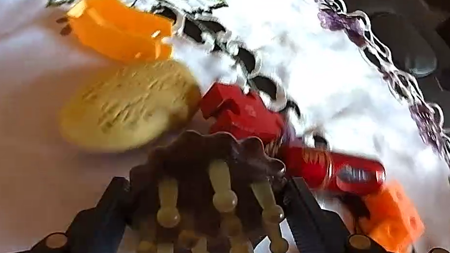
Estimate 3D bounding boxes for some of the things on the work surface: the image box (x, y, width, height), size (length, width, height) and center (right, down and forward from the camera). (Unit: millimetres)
- yellow oval soap bar: [60, 59, 142, 93]; [68, 38, 23]; [-46, -7, 138] mm

